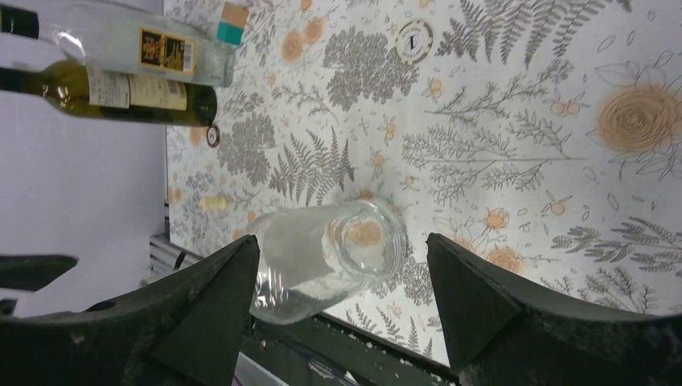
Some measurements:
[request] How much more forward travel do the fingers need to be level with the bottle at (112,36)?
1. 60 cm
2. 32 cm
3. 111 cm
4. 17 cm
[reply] 2
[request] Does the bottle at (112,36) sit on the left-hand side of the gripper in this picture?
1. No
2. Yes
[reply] 2
